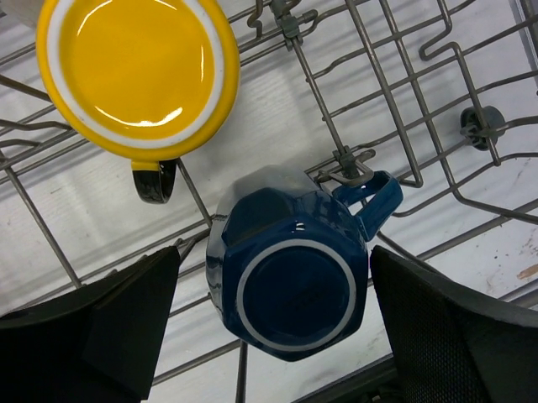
Input: Spin the picture half a turn in its own plane. Which side of the yellow mug at (140, 73) is the blue mug at (287, 258) on then, right or left?
Output: left
Input: If this image had been mistakenly mirrored left-to-right, on which side of the yellow mug at (140, 73) would the blue mug at (287, 258) appear, right or left?
Output: left
Input: Plotting raw top-origin pixel (x, y) centers on a standard y-up chart, which point sits nearer the chart's bottom, the yellow mug at (140, 73) or the blue mug at (287, 258)?
Output: the yellow mug
